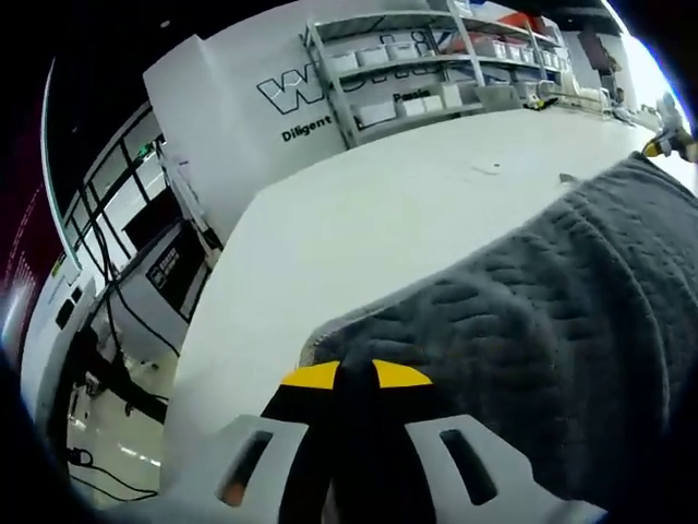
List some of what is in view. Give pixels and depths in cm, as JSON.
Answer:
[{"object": "grey towel", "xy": [546, 328], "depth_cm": 8.6}, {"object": "broad white worktop", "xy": [383, 236], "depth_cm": 22.9}]

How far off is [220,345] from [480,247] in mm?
245

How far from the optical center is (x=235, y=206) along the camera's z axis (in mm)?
2115

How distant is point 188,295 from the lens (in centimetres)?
157.1

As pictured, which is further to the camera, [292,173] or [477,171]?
[292,173]

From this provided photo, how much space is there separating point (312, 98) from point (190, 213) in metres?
1.650

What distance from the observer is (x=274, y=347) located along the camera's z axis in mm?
161

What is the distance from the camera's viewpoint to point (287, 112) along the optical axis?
76.36 inches

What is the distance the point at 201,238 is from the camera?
6.296 ft

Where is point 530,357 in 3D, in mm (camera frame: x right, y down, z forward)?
(87, 47, 81)

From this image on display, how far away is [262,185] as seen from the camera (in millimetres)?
2158

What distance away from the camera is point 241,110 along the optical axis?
1754 millimetres

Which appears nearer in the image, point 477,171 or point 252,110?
point 477,171

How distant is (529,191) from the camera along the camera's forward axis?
19.9 centimetres

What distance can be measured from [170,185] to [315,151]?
151.4 centimetres

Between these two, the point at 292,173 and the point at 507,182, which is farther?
the point at 292,173

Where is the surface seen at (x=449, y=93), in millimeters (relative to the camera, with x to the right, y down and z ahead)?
(1022, -1784, 1821)

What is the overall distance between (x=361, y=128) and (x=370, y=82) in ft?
2.254
